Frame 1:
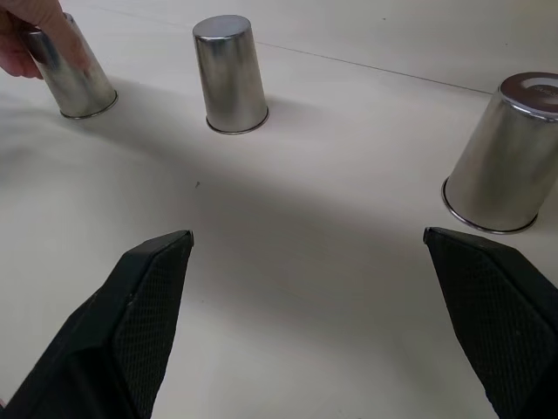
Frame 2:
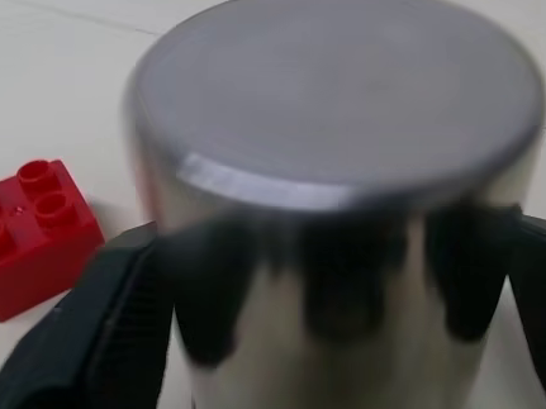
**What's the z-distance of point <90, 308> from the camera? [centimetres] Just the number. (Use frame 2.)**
6.4

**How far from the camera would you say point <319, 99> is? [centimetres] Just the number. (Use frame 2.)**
6.7

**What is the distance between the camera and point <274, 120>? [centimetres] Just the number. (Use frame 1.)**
31.7

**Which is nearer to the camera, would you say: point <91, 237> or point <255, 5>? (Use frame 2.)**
point <255, 5>

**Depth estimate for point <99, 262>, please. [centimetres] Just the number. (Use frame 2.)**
7.2

